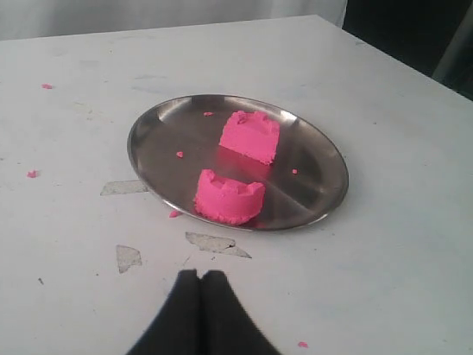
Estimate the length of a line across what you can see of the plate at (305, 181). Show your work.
Real size ≈ 25.5 cm
Opposite edges: (129, 135), (346, 190)
Size in pixels = √((346 − 129)² + (190 − 135)²) = 224 px
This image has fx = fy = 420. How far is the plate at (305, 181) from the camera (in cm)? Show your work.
Distance from the camera = focal length × real size / size in pixels = 420 × 25.5 / 224 = 47.8 cm
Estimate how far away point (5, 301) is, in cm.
32.8
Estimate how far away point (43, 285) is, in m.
0.34
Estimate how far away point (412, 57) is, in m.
1.93
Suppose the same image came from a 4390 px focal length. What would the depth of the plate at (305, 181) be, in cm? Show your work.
Distance from the camera = focal length × real size / size in pixels = 4390 × 25.5 / 224 = 499.8 cm
